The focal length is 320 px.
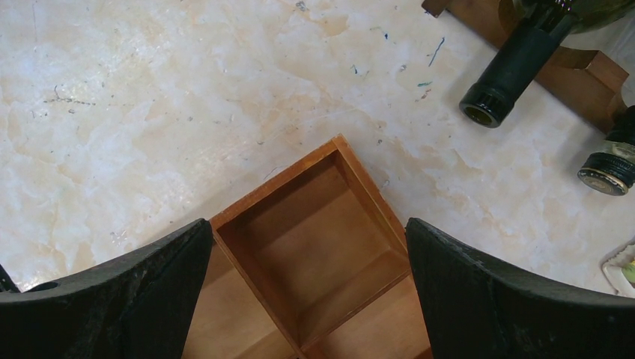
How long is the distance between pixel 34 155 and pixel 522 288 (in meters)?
0.276

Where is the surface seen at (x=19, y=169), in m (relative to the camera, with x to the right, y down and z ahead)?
(-0.198, -0.008, 0.212)

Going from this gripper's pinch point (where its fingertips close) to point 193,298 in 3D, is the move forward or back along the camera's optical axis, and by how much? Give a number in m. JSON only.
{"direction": "back", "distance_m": 0.022}

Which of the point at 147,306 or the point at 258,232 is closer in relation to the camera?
the point at 147,306

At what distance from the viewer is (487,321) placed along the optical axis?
8.1cm

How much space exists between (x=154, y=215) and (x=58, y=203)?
0.207 ft

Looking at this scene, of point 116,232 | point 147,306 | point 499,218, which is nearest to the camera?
point 147,306

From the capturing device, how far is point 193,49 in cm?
22.1

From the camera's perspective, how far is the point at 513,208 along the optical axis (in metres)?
0.242

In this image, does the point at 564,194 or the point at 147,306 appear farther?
the point at 564,194

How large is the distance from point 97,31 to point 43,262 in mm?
159

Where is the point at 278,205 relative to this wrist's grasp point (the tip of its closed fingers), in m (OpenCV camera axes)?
(-0.023, -0.004, 0.074)

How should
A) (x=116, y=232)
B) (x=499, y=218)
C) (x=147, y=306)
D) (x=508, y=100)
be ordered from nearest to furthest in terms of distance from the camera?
1. (x=147, y=306)
2. (x=508, y=100)
3. (x=116, y=232)
4. (x=499, y=218)

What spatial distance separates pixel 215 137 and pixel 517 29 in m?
0.210

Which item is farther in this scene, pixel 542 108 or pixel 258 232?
pixel 542 108

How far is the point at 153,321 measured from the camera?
0.095m

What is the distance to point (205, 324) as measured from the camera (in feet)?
0.721

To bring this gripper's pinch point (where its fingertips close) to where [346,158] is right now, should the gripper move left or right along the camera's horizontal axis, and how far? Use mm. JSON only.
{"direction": "right", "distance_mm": 20}

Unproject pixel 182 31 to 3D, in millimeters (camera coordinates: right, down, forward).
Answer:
(-93, -103, 220)

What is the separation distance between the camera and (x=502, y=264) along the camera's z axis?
9.4 centimetres

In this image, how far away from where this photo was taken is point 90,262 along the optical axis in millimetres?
216

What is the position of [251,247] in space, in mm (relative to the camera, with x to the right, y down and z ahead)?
(-46, 45, 221)

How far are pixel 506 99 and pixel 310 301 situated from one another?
183 millimetres

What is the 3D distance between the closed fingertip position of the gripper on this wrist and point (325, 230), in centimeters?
7.9

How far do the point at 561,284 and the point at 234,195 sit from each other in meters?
0.187

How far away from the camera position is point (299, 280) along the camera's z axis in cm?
22.5

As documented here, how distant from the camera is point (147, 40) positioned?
0.716 ft
